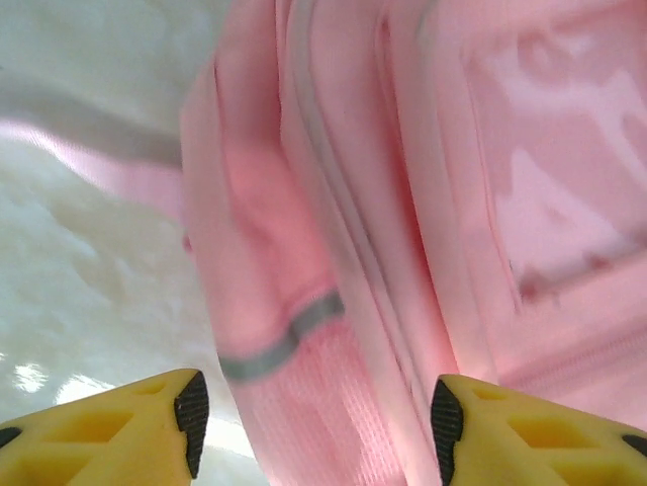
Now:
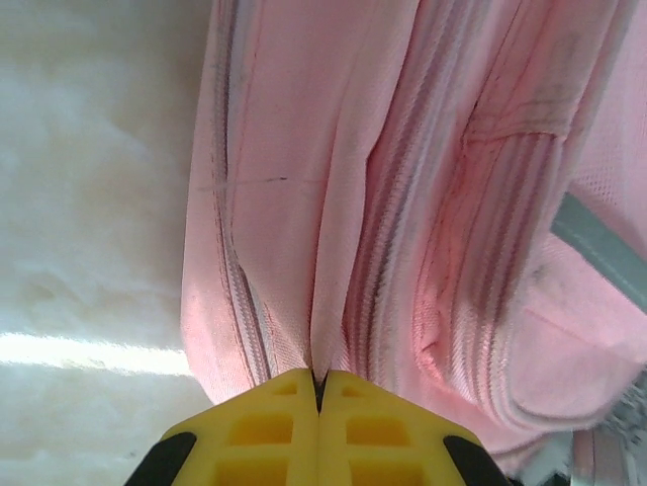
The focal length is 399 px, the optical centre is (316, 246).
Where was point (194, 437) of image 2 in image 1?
on the gripper
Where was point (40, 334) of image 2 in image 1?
hidden
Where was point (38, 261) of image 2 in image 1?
[197, 342]
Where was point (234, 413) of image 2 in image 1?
on the gripper
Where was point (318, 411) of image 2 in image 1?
on the gripper
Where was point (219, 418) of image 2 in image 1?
on the gripper
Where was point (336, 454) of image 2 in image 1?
on the gripper
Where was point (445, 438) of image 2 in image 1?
on the gripper
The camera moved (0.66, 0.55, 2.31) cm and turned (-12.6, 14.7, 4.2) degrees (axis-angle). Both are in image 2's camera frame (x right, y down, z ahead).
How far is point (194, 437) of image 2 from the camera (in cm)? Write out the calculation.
Match in image 1: it moves with the camera, so can't triangulate
Depth: about 6.2 cm
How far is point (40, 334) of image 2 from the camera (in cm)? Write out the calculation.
Match in image 1: hidden, so can't triangulate
Depth: about 17.3 cm
